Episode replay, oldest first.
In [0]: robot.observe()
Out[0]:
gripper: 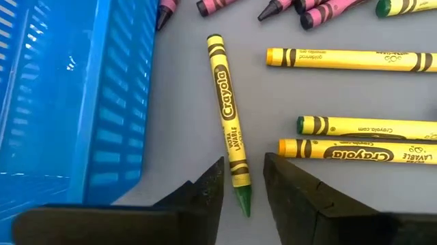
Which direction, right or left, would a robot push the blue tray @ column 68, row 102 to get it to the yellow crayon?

Right

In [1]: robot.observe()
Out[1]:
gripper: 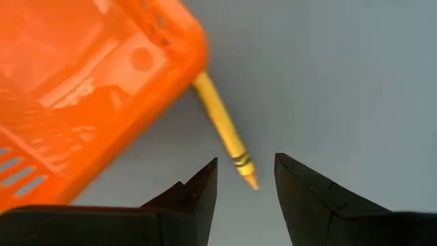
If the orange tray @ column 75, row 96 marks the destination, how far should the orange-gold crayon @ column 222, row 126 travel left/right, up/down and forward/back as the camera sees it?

Left: 3.0 inches, up: 0.6 inches, back: 0.2 inches

